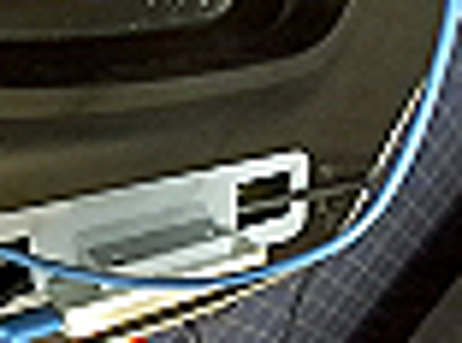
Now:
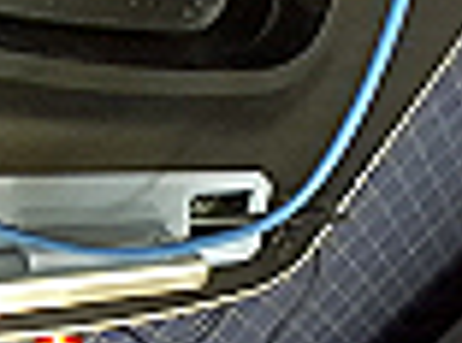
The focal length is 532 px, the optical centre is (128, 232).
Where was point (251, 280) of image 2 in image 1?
[302, 253]
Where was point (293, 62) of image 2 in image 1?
[322, 43]
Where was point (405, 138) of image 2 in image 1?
hidden
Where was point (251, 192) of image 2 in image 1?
[291, 171]
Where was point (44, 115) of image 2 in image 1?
[89, 138]
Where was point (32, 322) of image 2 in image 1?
[103, 333]
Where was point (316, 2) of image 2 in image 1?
out of view
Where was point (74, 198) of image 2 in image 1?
[126, 210]
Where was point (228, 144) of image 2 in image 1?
[263, 130]
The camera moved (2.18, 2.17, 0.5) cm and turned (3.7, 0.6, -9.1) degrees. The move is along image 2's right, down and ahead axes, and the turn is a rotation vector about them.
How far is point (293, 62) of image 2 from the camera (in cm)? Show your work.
Same point in image 1: (322, 43)
Lens distortion: small
Corrected for the turn = (322, 43) rotated by (-3.7, -0.6, 9.1) degrees = (336, 113)
Disparity in y = 113 - 62 = 51 px
Pixels from centre = 113 - 232 = -119 px
Depth = (focal length * move down - pixels from centre * move ahead) / disparity = (532 * 2.17 - (-119) * 0.5) / 51 = (1154.44 - (-59.5)) / 51 = 1213.94 / 51 = 23.8 cm
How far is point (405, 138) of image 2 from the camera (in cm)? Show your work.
Same point in image 1: hidden, so can't triangulate
Estimated depth ≈ 84.8 cm
